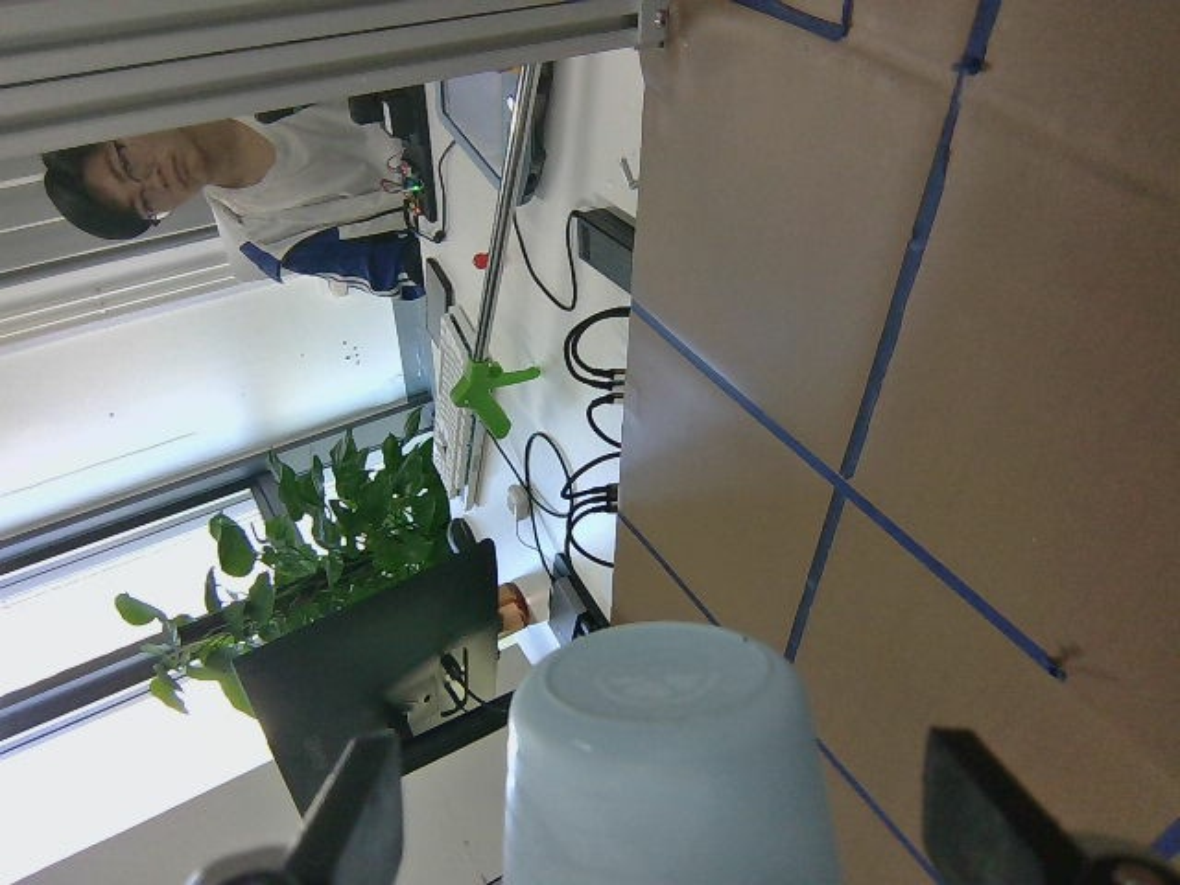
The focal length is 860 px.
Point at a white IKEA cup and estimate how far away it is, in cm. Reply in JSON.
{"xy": [666, 756], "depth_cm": 14.2}
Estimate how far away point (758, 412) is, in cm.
58.8
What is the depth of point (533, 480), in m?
1.24
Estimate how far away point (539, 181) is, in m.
0.91
